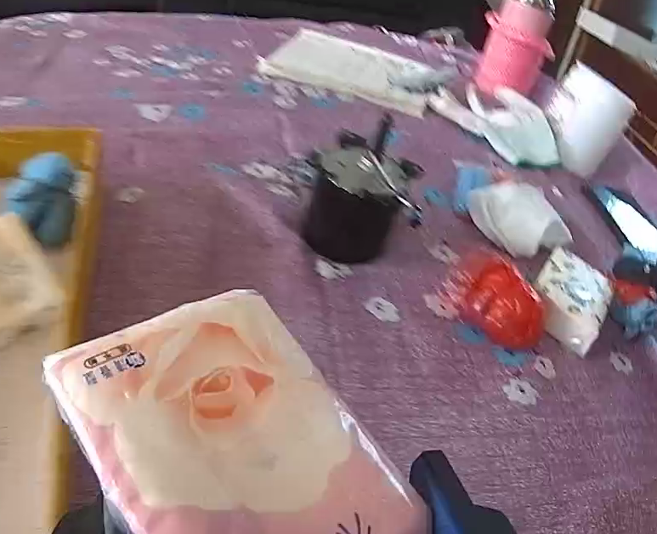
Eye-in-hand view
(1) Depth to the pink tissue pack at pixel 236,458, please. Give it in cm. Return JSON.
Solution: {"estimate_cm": 9.1}
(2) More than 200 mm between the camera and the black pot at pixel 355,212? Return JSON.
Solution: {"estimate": true}
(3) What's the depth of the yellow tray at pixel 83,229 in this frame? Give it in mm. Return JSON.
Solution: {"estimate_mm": 237}
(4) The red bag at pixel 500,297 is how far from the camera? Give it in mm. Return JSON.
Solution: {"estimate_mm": 291}
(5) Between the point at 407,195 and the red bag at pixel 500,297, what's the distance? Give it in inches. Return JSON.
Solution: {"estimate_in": 3.2}
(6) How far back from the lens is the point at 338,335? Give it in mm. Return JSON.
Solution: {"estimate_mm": 276}
